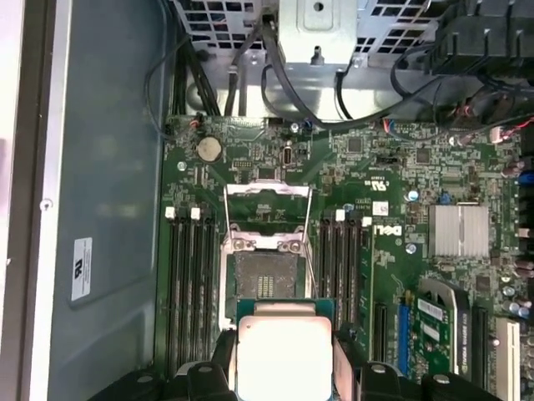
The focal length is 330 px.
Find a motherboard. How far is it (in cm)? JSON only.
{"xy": [364, 219], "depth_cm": 25.8}
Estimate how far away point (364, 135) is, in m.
0.282
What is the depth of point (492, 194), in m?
0.278
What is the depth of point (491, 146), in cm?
28.0
